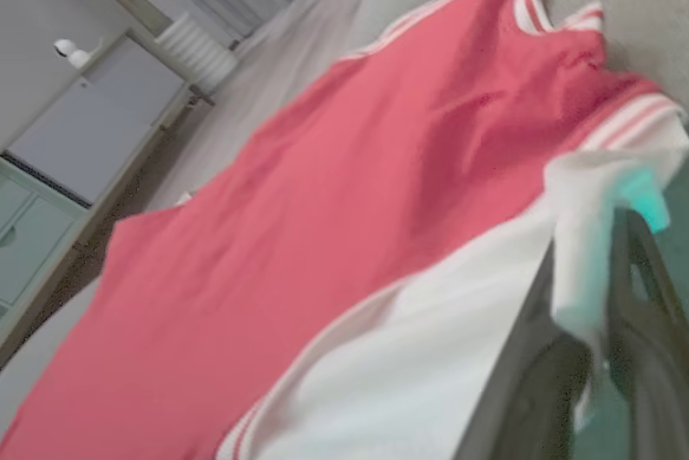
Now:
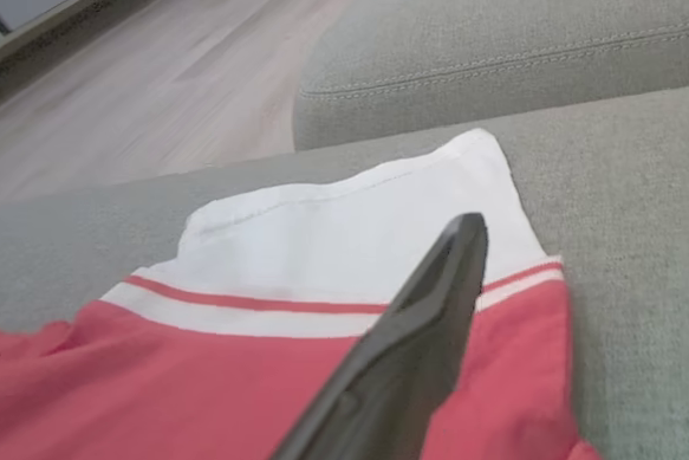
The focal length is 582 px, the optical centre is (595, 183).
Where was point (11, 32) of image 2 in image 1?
[92, 205]
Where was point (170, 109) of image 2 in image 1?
hidden
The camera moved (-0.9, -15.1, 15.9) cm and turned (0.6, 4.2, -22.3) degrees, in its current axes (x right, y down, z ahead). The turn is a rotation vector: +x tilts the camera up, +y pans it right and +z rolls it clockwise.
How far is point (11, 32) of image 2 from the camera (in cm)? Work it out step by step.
In image 1: (92, 205)
Lens distortion: too large to triangulate
Depth ≈ 179.1 cm
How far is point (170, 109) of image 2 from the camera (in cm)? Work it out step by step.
In image 1: hidden, so can't triangulate
Depth ≈ 140.2 cm
